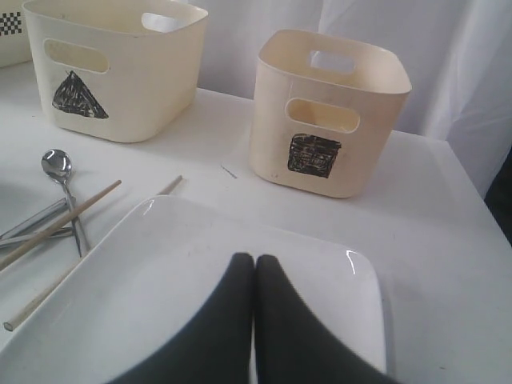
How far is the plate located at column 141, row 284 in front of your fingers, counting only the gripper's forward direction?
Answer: 173 millimetres.
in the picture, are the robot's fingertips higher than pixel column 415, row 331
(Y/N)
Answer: Y.
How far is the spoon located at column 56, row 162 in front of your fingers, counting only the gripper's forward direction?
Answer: 323 millimetres.
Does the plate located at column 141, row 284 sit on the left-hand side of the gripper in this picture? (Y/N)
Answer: Y.
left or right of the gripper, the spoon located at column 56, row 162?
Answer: Left.
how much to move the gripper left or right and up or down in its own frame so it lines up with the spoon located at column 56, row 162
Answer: Left by 218 millimetres, down by 69 millimetres.
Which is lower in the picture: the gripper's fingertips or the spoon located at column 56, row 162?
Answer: The gripper's fingertips.
